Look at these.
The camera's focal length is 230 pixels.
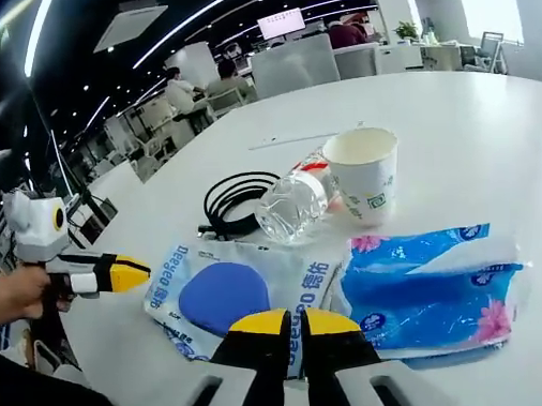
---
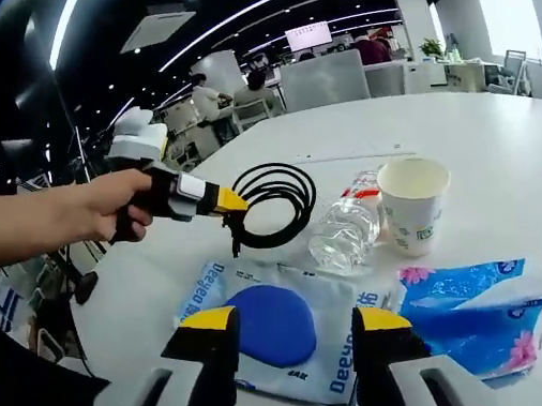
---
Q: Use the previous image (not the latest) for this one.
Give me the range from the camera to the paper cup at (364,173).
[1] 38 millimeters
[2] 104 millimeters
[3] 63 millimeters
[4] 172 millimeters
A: 4
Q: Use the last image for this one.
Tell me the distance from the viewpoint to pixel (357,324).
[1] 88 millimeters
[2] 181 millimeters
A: 1
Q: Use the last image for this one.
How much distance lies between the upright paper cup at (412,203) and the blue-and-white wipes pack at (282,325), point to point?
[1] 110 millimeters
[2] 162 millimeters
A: 2
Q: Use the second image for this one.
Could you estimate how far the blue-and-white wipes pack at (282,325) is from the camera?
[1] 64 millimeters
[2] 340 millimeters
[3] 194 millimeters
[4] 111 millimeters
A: 3
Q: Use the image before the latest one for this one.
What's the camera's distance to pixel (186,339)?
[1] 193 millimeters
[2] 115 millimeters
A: 1
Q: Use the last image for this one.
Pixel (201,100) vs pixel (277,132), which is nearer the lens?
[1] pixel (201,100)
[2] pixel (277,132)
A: 2
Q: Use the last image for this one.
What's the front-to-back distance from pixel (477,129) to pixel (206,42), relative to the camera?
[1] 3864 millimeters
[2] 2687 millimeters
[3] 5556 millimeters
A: 1
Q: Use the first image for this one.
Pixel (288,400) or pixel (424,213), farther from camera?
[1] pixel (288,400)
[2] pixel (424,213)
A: 2
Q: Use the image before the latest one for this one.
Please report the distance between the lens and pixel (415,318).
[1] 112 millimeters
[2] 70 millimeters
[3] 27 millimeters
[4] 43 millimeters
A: 1
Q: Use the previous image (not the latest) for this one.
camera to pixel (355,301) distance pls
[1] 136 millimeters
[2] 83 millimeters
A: 1
